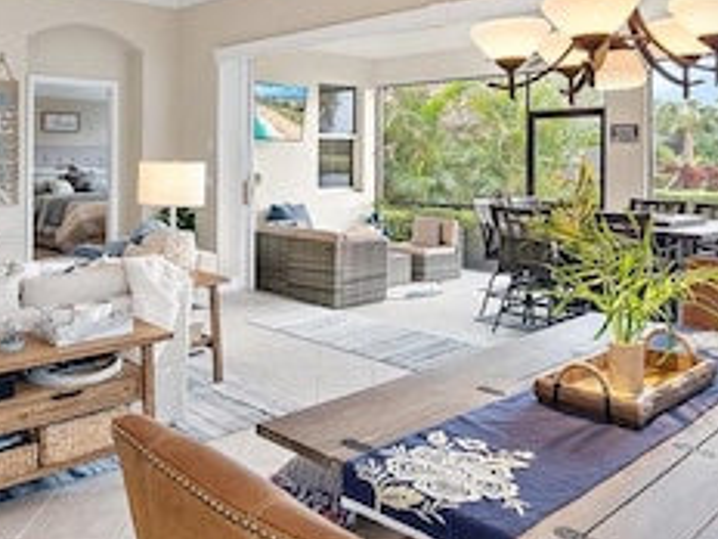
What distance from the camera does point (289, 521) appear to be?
2.84ft

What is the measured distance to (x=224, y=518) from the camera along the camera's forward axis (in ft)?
3.02

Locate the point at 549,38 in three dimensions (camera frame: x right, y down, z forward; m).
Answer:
(0.80, -1.02, 3.09)

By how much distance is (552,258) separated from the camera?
547 cm

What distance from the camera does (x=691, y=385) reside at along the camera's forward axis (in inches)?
82.3

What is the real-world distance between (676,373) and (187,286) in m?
2.29

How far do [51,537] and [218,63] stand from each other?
4.91 metres

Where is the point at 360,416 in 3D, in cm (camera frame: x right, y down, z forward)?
(-1, 34, 186)

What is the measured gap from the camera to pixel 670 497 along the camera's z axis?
1.53 metres

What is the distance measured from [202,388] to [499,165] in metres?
5.90

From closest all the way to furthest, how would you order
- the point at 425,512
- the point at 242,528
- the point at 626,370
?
the point at 242,528, the point at 425,512, the point at 626,370

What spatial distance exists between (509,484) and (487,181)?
26.2 feet

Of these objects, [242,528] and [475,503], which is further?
[475,503]

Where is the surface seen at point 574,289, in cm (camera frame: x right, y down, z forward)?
(55, 3, 200)

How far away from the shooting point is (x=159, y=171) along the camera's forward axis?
15.8 feet

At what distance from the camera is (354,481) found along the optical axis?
1559 millimetres

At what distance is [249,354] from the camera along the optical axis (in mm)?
5014

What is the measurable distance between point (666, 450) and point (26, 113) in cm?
589

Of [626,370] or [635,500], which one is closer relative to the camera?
[635,500]

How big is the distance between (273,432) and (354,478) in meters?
0.29

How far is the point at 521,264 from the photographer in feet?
19.6

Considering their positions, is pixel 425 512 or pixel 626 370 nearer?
pixel 425 512

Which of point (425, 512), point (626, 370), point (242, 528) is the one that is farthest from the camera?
point (626, 370)
